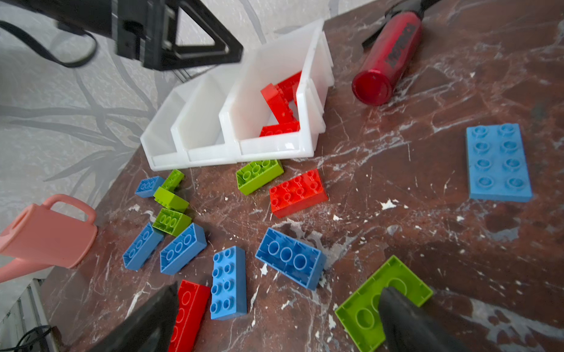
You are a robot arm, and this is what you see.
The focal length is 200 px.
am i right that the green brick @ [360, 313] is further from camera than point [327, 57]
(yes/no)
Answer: no
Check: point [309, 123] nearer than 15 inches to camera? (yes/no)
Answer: yes
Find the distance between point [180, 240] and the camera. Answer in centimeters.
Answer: 29 centimeters
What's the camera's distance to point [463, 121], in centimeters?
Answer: 21 centimeters
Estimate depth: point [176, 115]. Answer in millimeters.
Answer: 467 millimeters
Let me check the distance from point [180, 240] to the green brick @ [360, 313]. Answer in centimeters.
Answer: 24 centimeters
